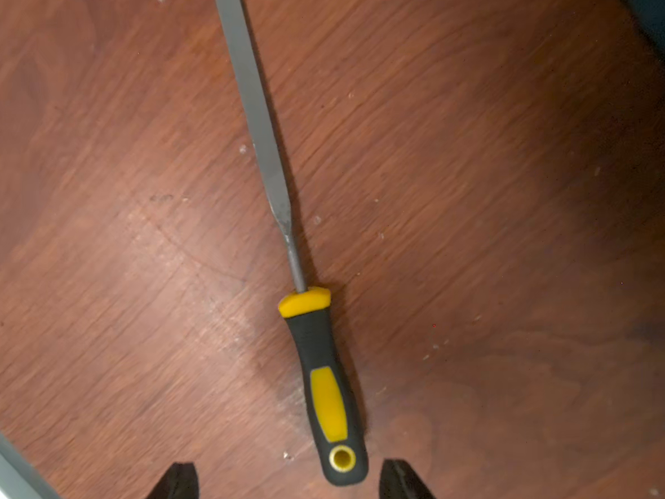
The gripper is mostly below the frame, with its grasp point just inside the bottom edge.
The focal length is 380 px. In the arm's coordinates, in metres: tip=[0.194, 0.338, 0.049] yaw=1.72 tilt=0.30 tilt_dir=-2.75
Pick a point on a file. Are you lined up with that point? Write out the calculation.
File: at (319, 371)
Spot straight below the gripper: (304, 415)
Offset right in the picture ~ 0.004 m
Offset up in the picture ~ 0.015 m
Picture right, in the arm's axes = (cos(yaw), sin(yaw)) = (cos(1.72), sin(1.72)) = (-0.149, 0.989)
Picture up, in the arm's axes = (-sin(yaw), cos(yaw)) = (-0.989, -0.149)
Move = offset right * picture right + offset up * picture up = 0.004 * (-0.149, 0.989) + 0.015 * (-0.989, -0.149) = (-0.015, 0.002) m
Target = tip + move = (0.194, 0.338) + (-0.015, 0.002) = (0.179, 0.340) m
Distance to move = sqrt((-0.015)**2 + 0.002**2) = 0.015 m
Lined up (within 0.02 m)? 0.015 < 0.02, so yes
